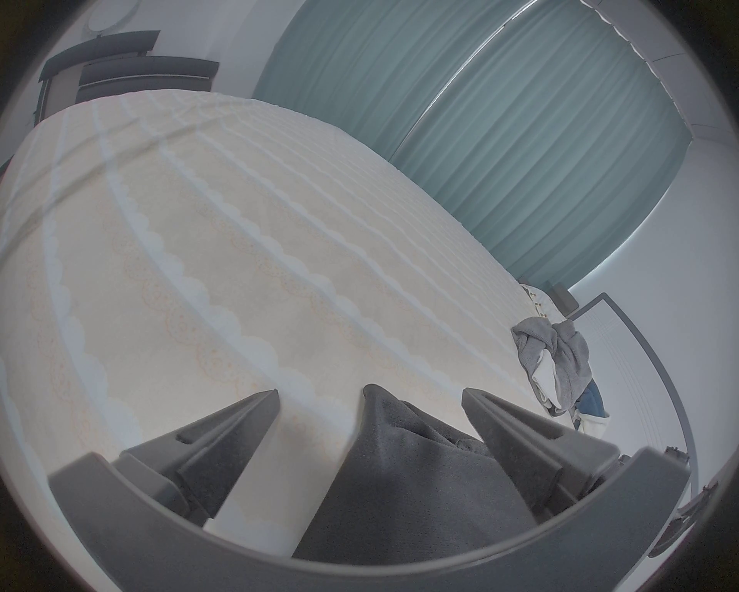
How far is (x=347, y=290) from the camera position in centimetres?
17.9

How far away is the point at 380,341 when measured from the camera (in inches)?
6.46

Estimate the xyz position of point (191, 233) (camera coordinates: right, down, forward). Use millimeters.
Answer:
(-137, -48, 118)

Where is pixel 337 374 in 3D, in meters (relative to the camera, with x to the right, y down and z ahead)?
(-0.021, 0.051, 0.125)

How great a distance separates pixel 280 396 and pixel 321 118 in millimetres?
1932

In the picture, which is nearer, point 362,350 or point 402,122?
point 362,350

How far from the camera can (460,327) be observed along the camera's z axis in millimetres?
262

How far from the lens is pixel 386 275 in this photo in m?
0.230

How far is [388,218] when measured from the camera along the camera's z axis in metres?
0.357

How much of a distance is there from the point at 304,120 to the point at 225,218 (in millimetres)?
815

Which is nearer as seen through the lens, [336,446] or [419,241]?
[336,446]

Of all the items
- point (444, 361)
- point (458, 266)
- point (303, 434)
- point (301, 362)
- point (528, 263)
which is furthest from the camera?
point (528, 263)

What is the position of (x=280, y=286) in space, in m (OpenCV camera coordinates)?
(-0.066, -0.007, 0.141)

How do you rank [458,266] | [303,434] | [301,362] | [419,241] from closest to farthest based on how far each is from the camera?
[303,434] → [301,362] → [419,241] → [458,266]

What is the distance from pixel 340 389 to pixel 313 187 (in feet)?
0.906

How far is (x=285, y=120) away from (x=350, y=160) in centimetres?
27.7

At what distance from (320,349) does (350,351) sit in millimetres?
23

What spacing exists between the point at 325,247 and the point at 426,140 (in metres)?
1.447

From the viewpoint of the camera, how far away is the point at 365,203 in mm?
343

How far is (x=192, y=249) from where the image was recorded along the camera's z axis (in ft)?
0.370

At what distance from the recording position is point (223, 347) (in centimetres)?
9.4

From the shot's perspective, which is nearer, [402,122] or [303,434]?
[303,434]

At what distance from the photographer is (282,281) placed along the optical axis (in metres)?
0.145
